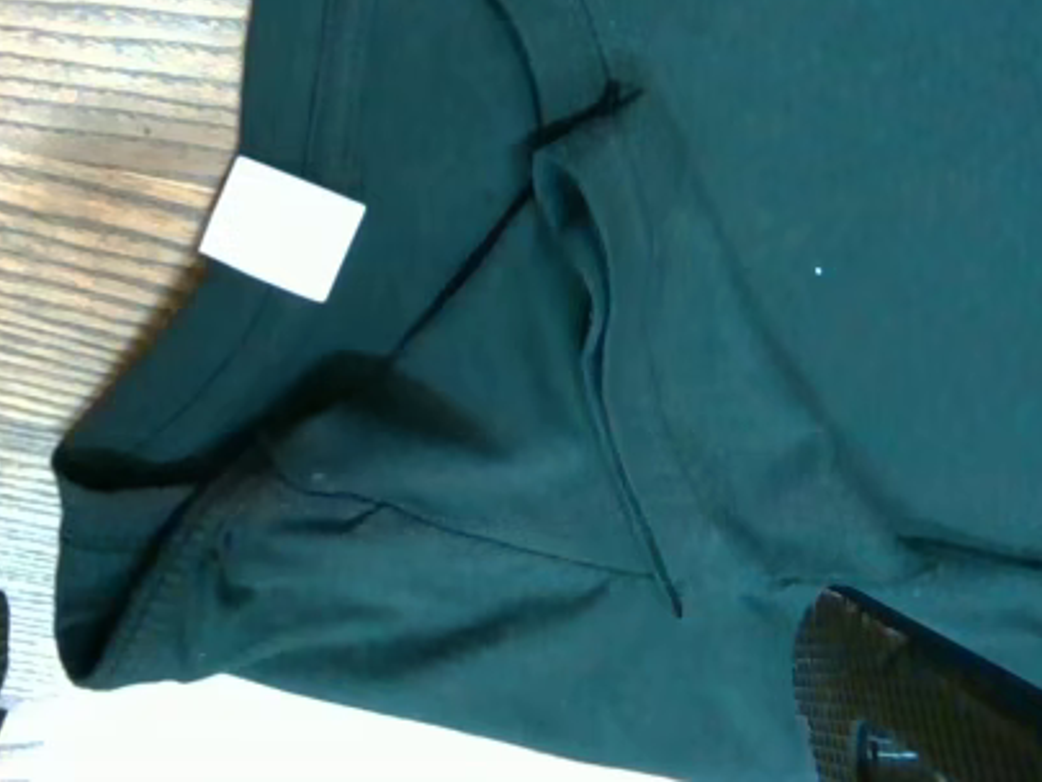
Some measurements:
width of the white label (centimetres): 4
